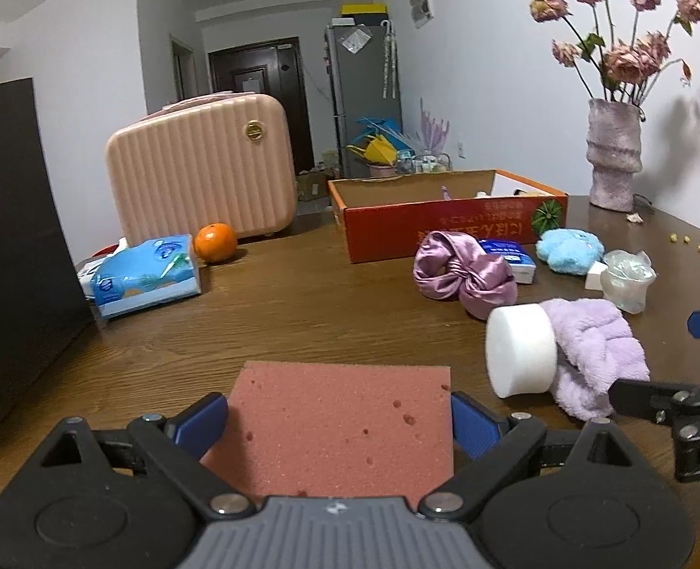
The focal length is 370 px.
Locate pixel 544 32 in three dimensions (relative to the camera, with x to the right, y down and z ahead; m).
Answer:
(0.698, -0.914, 0.943)

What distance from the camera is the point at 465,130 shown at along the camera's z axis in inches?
72.30

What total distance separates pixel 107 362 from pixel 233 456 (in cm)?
27.2

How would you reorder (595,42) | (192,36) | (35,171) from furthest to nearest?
(192,36)
(595,42)
(35,171)

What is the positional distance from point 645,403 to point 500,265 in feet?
0.60

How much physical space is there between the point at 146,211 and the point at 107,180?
2.50 meters

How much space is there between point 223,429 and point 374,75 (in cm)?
322.8

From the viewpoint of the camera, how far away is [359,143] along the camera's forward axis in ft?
9.29

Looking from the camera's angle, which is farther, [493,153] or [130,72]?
[130,72]

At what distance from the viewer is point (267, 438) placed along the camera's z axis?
0.13 meters

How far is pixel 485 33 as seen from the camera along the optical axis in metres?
1.32

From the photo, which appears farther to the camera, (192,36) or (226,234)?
(192,36)

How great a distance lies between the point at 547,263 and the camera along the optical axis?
1.359 feet

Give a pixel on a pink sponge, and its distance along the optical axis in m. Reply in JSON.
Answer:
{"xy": [340, 425], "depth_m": 0.135}

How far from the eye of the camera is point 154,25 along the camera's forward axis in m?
2.20

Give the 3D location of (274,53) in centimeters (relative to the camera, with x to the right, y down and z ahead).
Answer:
(-94.7, -301.7, 401.1)

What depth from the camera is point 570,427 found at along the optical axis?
192 mm

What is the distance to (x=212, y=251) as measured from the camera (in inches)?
19.65
